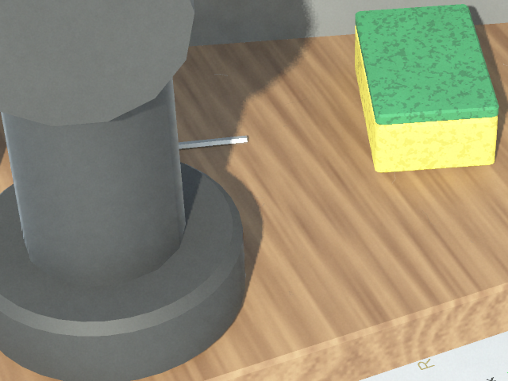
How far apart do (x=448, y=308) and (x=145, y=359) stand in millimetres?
132

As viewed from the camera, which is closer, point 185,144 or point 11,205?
point 11,205

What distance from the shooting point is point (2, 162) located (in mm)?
749

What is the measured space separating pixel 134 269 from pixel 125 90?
10.2 cm

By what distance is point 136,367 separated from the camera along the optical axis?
62.7cm

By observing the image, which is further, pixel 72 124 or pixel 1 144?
pixel 1 144

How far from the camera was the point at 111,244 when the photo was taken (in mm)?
616

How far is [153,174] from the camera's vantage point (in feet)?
1.991

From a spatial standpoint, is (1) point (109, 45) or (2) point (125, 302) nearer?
(1) point (109, 45)

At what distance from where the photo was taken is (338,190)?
2.372 feet

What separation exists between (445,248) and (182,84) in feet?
0.575

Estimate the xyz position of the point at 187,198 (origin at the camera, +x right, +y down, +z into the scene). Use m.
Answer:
(-0.028, 0.004, 0.668)

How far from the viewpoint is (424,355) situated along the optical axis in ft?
2.219

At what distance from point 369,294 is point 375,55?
132mm

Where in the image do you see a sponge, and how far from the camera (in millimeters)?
(425,89), 721 millimeters

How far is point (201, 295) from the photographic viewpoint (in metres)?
0.626

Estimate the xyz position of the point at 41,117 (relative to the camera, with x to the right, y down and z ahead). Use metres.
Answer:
(-0.075, -0.026, 0.556)

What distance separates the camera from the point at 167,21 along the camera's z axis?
1.752 ft
